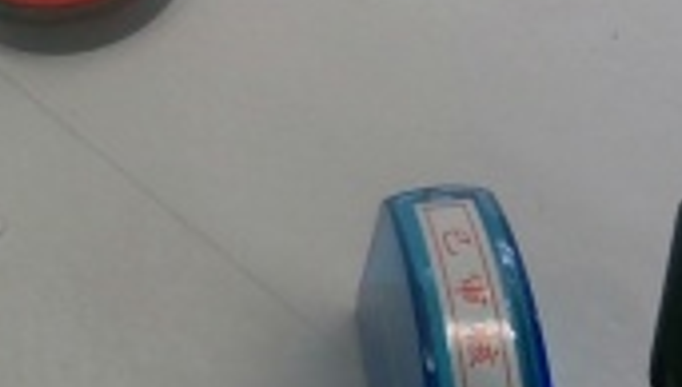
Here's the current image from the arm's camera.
Query: Tell me the distance from the viewpoint to the point at (169, 197).
A. 21.2 cm
B. 36.4 cm
Result: A. 21.2 cm
Query: Estimate the distance from the camera to the point at (313, 385).
A. 18.9 cm
B. 31.5 cm
C. 11.3 cm
D. 52.6 cm
Result: A. 18.9 cm
Query: How much distance separates the camera from the point at (229, 205)?
A. 21.1 cm
B. 35.7 cm
Result: A. 21.1 cm
Query: How far away does the point at (117, 185) sit from the point where this was shot?
A. 21.3 cm
B. 40.3 cm
C. 76.4 cm
D. 11.3 cm
Result: A. 21.3 cm
Query: So how far away from us is the point at (604, 381) in this picture?
A. 34.2 cm
B. 19.3 cm
Result: B. 19.3 cm
Query: Please give distance of the point at (604, 381) from the point at (253, 285).
A. 25.1 cm
B. 4.4 cm
C. 14.1 cm
D. 7.9 cm
Result: D. 7.9 cm
Query: How far away does the point at (253, 285) sit from the point where this was shot?
A. 20.0 cm
B. 11.5 cm
C. 6.6 cm
Result: A. 20.0 cm
